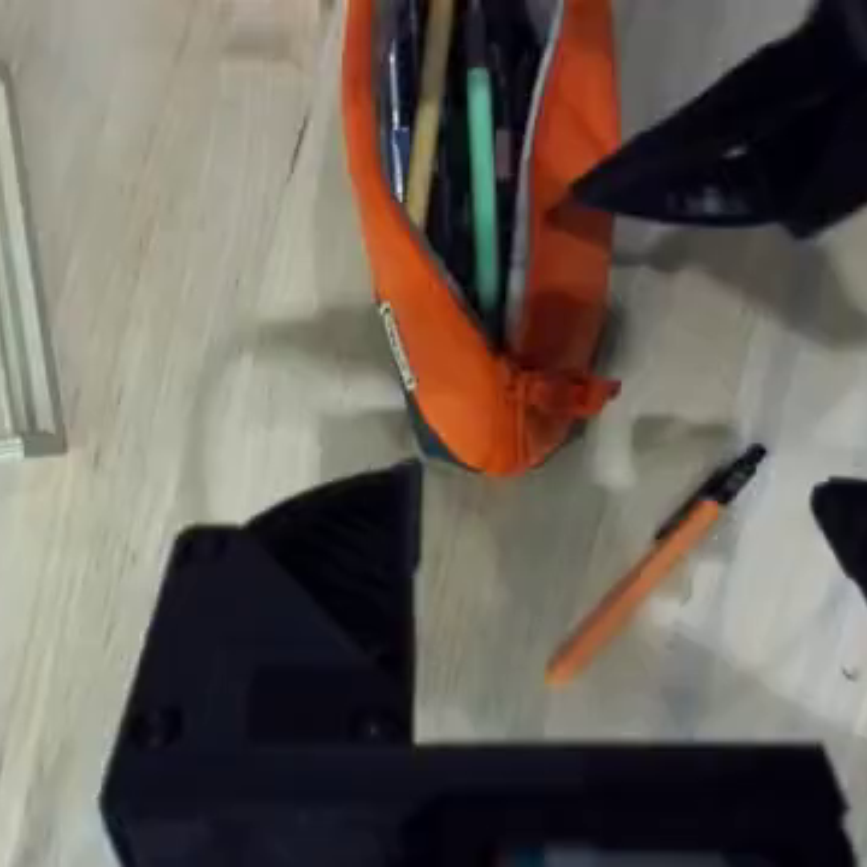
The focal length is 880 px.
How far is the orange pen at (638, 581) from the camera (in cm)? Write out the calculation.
Actual span ≈ 14.9 cm
Endpoints: (547, 682), (762, 445)
Span in the image = sqrt((762 - 547)^2 + (682 - 445)^2) = 320 px
Distance from the camera = focal length * actual span / span in the image = 880 * 14.9 / 320 = 41.0 cm
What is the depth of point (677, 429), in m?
0.41
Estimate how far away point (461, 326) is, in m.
0.32
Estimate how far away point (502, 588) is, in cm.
41.5
